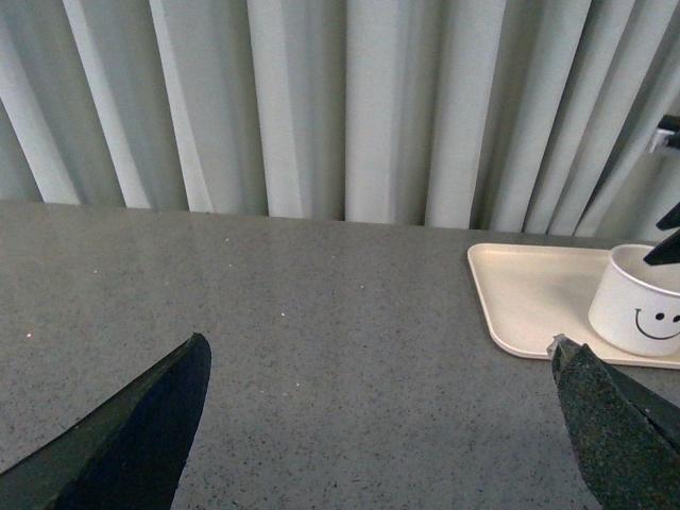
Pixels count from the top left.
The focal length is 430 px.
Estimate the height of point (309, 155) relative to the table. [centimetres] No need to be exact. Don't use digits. eleven centimetres
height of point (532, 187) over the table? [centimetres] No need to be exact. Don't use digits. eight centimetres
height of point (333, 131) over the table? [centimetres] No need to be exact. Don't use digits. fourteen centimetres
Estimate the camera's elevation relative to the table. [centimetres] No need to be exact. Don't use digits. thirty centimetres
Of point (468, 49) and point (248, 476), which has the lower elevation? point (248, 476)
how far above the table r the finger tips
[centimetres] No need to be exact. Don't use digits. twenty-three centimetres
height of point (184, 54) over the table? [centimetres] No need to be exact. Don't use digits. twenty-five centimetres
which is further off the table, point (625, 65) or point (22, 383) point (625, 65)
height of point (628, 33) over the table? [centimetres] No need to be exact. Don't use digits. twenty-eight centimetres
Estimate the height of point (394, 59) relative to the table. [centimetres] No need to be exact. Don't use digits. twenty-five centimetres
